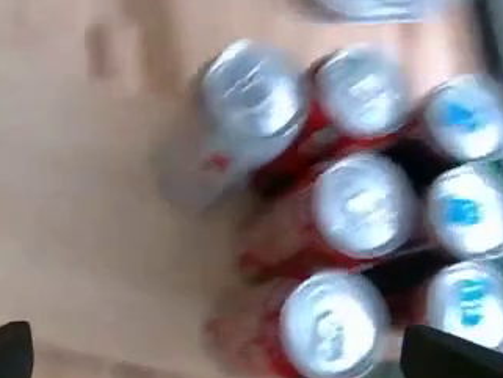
Operator: Scanning this photo from bottom to top, which do you reach first, the silver-and-red can seen at column 240, row 124 or the silver can seen at column 470, row 203?
Options: the silver can | the silver-and-red can
Robot: the silver can
Operator: Would an arrow drawn from the gripper pointing away from the silver can seen at column 470, row 203 aim to the right or left?
Options: left | right
Robot: left
Operator: Which way, right or left, should you tell someone standing behind the camera and facing the same way to turn so the silver can seen at column 470, row 203 is straight ahead?
Options: left | right
Robot: right
